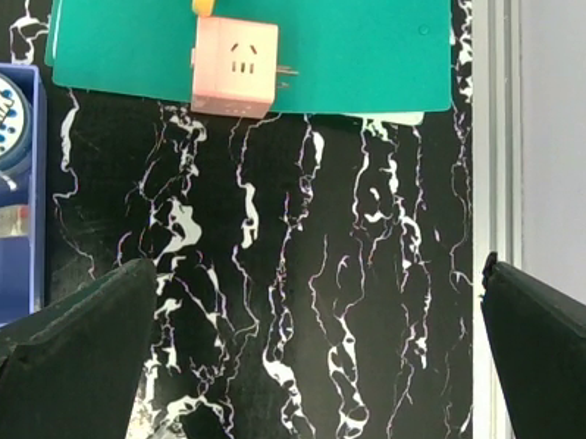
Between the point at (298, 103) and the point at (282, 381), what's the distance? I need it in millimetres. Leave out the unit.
228
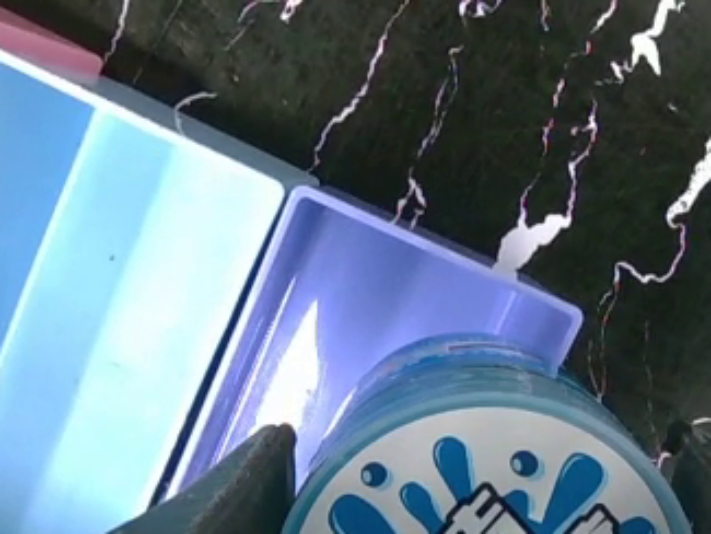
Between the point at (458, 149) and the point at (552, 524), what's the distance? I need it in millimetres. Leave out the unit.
168
